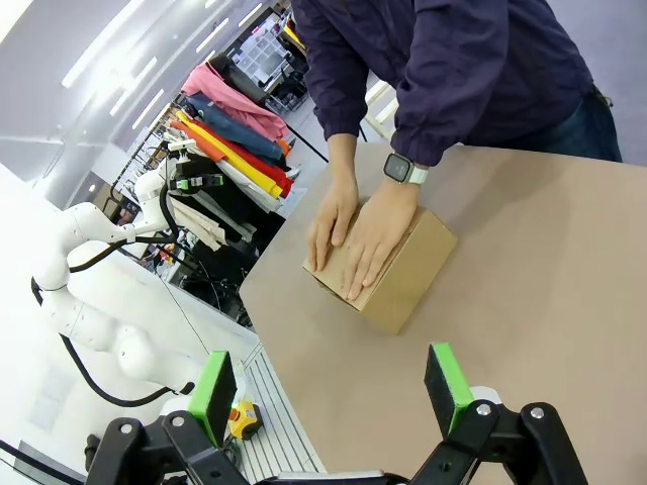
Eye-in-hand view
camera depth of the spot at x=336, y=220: 24.9 in
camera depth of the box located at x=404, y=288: 20.6 in
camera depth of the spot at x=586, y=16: 64.4 in
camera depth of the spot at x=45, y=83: 85.2 in
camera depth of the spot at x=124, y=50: 128.6 in
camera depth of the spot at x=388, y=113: 116.0 in
